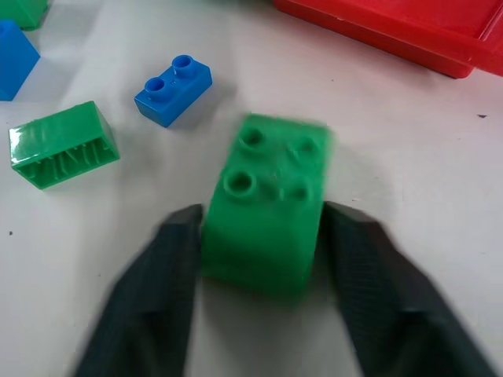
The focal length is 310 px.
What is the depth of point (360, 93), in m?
0.138
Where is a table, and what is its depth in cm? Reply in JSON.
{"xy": [440, 141], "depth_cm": 12.2}
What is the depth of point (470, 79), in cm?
13.7
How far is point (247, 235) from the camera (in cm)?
8.6
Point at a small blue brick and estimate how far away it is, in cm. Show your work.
Position in the image: (174, 89)
Edges: (145, 116), (200, 63)
Apparent size = sqrt((200 - 145)^2 + (116 - 63)^2) = 76 px
Actual size: about 3.5 cm
Depth = focal length * actual size / apparent size = 310 * 3.5 / 76 = 14.3 cm
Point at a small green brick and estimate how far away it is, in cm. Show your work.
Position in the image: (62, 154)
Edges: (49, 115), (72, 177)
Apparent size = sqrt((72 - 49)^2 + (177 - 115)^2) = 66 px
Actual size: about 2.5 cm
Depth = focal length * actual size / apparent size = 310 * 2.5 / 66 = 11.7 cm
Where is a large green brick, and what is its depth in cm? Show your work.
Position in the image: (267, 200)
Edges: (213, 195), (320, 213)
Apparent size = sqrt((320 - 213)^2 + (213 - 195)^2) = 109 px
Actual size: about 3.2 cm
Depth = focal length * actual size / apparent size = 310 * 3.2 / 109 = 9.1 cm
